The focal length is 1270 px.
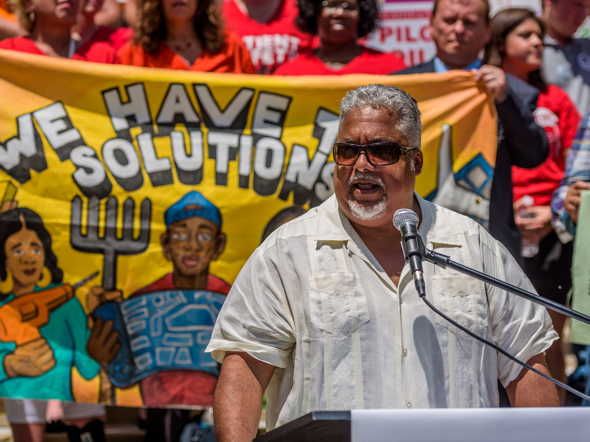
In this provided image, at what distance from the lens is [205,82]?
7.92m

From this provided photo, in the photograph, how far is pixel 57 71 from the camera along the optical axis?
7746 millimetres

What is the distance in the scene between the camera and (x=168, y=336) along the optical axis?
747cm

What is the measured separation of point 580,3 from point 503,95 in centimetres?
299

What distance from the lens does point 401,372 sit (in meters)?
4.02

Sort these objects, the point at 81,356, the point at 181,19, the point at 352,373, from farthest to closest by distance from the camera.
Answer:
the point at 181,19, the point at 81,356, the point at 352,373

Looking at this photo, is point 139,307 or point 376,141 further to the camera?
point 139,307

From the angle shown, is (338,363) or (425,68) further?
(425,68)

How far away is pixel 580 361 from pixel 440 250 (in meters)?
4.39

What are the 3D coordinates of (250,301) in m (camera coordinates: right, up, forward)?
(-0.15, -0.26, 4.13)

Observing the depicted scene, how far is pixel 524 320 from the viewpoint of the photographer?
4.25 m

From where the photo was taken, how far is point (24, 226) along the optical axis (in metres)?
7.40

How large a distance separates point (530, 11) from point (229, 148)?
2.61 m

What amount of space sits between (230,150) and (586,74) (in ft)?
13.1

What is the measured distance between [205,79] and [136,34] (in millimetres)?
947

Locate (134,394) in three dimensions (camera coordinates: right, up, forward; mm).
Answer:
(-935, -1009, 7354)

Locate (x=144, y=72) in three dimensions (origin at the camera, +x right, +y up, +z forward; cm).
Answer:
(-94, 92, 787)

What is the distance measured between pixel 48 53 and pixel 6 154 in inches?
52.6

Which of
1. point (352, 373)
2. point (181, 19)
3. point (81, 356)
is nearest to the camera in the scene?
point (352, 373)

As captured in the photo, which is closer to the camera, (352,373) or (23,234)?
(352,373)

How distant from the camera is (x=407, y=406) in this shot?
156 inches

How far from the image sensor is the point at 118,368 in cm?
735

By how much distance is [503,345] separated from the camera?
4274mm
